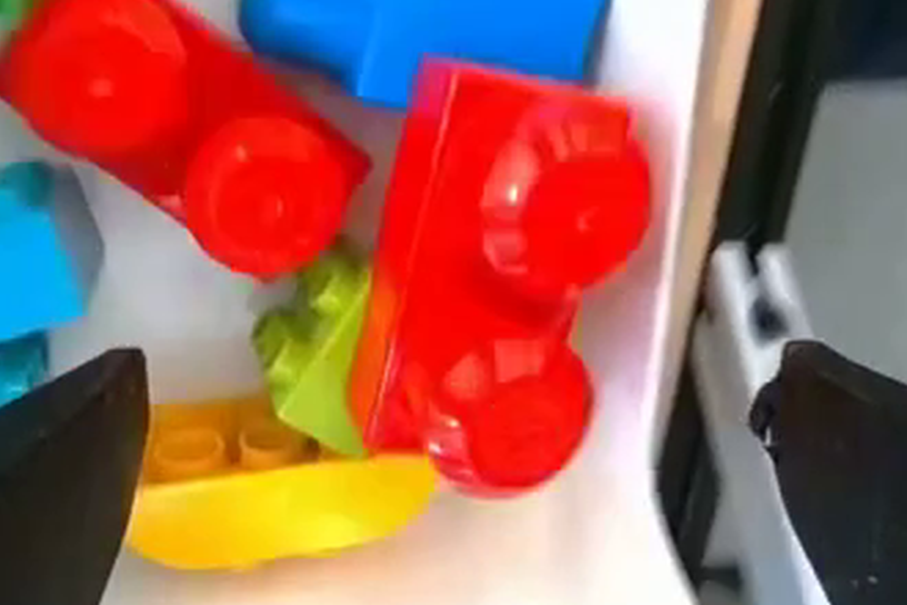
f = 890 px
### If the image is cropped to the columns between its left edge and the light green block at (303,336)'s center, is the small red plastic block at (127,81)'s center inside the crop?
(A) no
(B) yes
(B)

### If image x increased to the left instead, would the x of the light green block at (303,336) minus the x of the small red plastic block at (127,81) be negative or positive?
(A) negative
(B) positive
(A)

